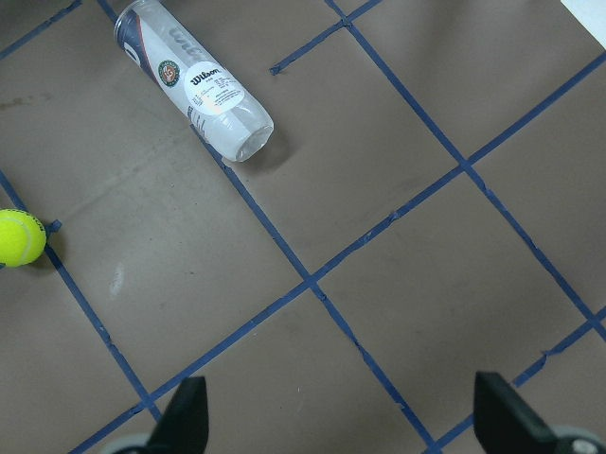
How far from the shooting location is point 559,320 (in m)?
0.512

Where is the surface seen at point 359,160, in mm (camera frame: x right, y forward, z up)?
(63, 544, 80)

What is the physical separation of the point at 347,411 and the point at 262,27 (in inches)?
19.32

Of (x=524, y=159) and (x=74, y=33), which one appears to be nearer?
(x=524, y=159)

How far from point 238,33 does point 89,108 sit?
0.216m

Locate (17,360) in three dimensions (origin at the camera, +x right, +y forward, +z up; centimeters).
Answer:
(-35.5, 53.0, -16.7)

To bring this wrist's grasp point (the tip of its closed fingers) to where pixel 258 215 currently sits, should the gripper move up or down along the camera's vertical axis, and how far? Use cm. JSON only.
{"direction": "up", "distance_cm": 7.1}

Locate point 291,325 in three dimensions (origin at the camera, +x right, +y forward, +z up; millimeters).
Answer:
(-21, 523, -122)

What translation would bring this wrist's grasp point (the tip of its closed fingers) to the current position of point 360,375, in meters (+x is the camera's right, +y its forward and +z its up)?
(0.050, 0.353, -0.117)

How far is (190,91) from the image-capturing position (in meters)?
0.489

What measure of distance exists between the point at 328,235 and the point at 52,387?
0.380 m

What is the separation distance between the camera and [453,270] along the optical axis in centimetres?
52.3

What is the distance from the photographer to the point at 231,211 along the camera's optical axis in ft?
1.781

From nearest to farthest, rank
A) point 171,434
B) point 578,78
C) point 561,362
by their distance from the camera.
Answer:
1. point 171,434
2. point 561,362
3. point 578,78

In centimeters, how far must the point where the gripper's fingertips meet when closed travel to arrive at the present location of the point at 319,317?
36.7

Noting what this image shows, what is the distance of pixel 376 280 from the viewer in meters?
0.525

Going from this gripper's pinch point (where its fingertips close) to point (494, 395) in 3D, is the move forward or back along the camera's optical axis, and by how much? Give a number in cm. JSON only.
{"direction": "back", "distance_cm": 2.9}

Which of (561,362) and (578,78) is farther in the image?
(578,78)

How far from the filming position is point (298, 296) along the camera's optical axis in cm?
52.7

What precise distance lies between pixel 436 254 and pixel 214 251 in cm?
27.0

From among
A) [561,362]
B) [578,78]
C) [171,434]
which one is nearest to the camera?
[171,434]

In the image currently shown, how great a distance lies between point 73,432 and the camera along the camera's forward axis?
517 mm

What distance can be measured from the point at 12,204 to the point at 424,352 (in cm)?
54.3

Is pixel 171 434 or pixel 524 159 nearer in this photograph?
pixel 171 434

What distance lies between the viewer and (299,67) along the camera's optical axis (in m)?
0.563

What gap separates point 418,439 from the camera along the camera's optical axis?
0.501m

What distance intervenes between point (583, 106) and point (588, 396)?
1.144 feet
